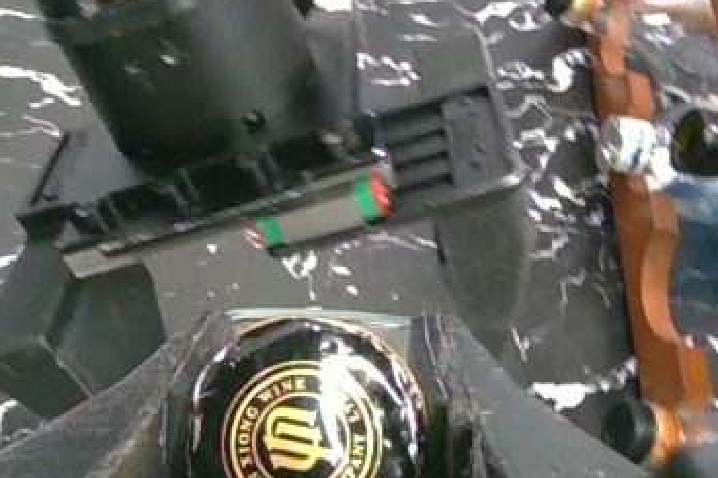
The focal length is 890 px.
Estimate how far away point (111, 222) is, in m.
0.21
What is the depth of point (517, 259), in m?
0.22
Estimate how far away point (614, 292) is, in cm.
50.3
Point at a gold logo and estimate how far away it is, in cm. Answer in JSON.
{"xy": [302, 431], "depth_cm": 10.7}
